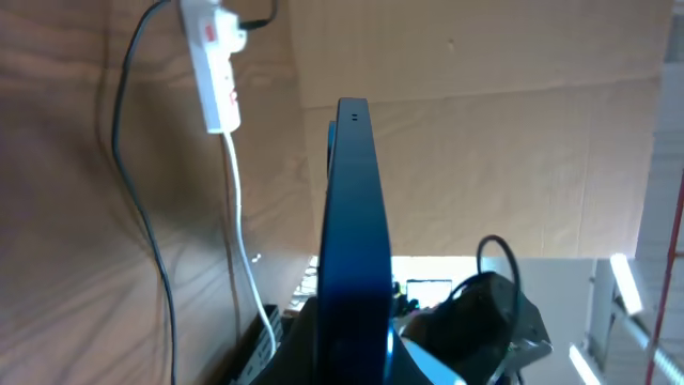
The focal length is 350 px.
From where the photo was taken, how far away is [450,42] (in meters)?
0.760

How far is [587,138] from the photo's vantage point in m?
0.754

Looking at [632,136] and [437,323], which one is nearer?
[437,323]

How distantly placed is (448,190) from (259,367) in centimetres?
57.3

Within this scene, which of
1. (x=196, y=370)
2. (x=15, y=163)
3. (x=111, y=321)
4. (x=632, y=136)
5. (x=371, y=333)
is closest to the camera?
(x=371, y=333)

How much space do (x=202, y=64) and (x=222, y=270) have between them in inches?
10.99

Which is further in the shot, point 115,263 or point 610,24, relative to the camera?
point 610,24

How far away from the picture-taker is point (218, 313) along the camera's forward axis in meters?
0.481

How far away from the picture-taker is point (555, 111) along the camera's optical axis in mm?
753

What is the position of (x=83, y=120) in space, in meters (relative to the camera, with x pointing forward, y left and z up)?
(0.288, 0.219, 0.061)

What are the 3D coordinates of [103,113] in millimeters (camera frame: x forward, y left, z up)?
(307, 216, 70)

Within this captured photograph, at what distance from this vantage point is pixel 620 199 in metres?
0.777

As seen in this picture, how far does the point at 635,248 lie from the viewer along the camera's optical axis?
0.804 m

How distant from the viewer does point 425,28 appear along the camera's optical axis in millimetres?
763

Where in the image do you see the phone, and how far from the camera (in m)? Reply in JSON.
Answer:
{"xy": [358, 214], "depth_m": 0.075}

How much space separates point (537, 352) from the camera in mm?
258

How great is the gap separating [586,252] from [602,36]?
483 millimetres

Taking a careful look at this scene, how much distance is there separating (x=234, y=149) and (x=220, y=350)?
0.963 ft

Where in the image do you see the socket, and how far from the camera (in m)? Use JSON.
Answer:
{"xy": [219, 75], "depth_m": 0.457}
